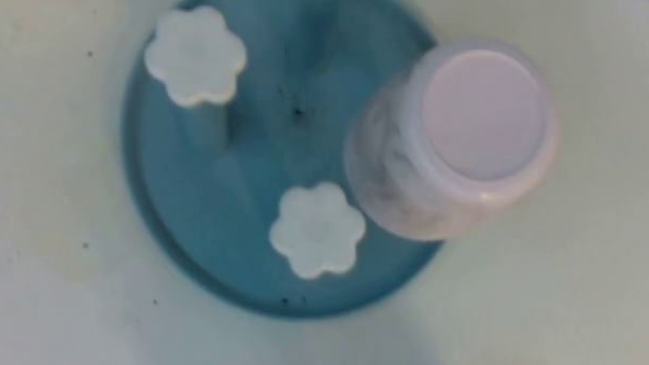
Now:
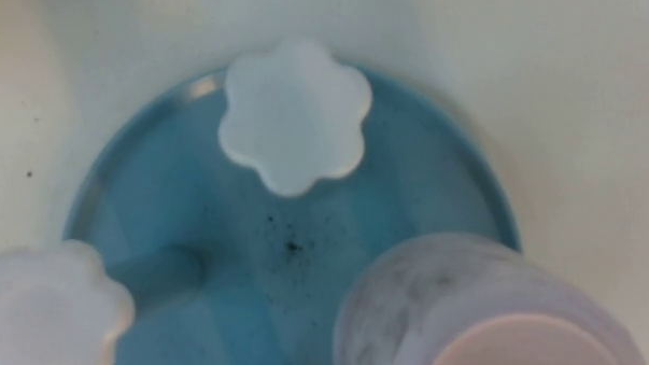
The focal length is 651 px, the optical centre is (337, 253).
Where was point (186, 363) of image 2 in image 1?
[219, 200]
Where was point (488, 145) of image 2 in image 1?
[440, 38]
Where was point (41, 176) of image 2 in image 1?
[100, 54]
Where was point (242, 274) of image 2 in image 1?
[260, 132]
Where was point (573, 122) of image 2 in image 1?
[500, 22]
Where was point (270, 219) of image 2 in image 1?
[281, 90]
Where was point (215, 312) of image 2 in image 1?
[240, 161]
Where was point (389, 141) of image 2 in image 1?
[368, 32]
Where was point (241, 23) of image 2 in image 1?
out of view
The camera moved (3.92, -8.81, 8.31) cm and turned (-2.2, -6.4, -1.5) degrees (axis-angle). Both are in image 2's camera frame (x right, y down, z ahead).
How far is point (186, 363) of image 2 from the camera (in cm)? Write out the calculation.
In image 1: (219, 200)
Lens distortion: small
Corrected for the turn = (219, 200) rotated by (2.2, 6.4, 1.5) degrees = (294, 174)
Disparity in y = 174 − 363 = -189 px
Pixels from centre = 174 − 253 = -79 px
Depth = (focal length × move down − pixels from centre × move ahead) ÷ disparity = (651 × (-8.81) − (-79) × 8.31) ÷ (-189) = (-5735.31 − (-656.49)) ÷ (-189) = -5078.82 ÷ (-189) = 26.9 cm
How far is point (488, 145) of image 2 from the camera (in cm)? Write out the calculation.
In image 1: (440, 38)
Lens distortion: small
Corrected for the turn = (440, 38) rotated by (2.2, 6.4, 1.5) degrees = (524, 8)
Disparity in y = 8 − 145 = -137 px
Pixels from centre = 8 − 253 = -245 px
Depth = (focal length × move down − pixels from centre × move ahead) ÷ disparity = (651 × (-8.81) − (-245) × 8.31) ÷ (-137) = (-5735.31 − (-2035.95)) ÷ (-137) = -3699.36 ÷ (-137) = 27.0 cm
